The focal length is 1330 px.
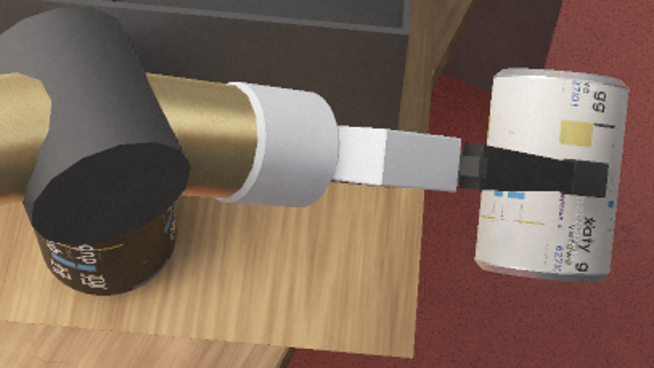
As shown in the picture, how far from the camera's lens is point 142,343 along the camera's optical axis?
857mm

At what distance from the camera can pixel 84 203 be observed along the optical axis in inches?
20.92

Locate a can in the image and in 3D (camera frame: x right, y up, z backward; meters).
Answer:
[556, 217], at (0.120, -0.018, -0.691)

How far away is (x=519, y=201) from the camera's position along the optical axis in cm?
69.7

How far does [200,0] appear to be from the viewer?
3.286 feet

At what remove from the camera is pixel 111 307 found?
869mm

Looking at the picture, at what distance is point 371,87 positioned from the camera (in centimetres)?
82.6

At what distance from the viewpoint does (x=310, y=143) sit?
59.1 centimetres
